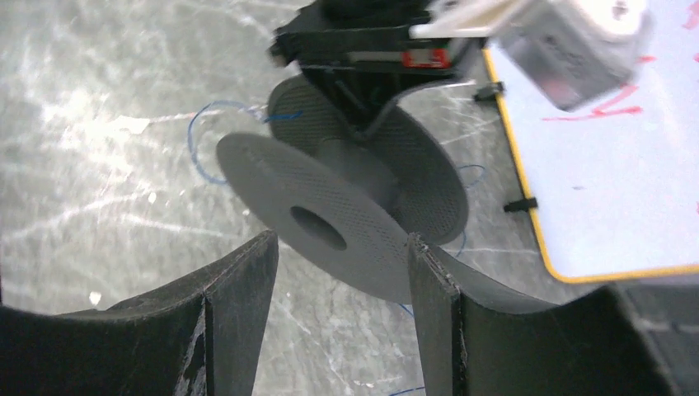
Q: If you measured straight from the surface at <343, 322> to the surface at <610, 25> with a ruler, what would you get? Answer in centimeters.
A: Close to 34.7 cm.
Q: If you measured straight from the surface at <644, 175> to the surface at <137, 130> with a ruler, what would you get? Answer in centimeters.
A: Close to 53.1 cm.
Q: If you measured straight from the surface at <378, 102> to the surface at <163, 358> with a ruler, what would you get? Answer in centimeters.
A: Close to 18.3 cm.
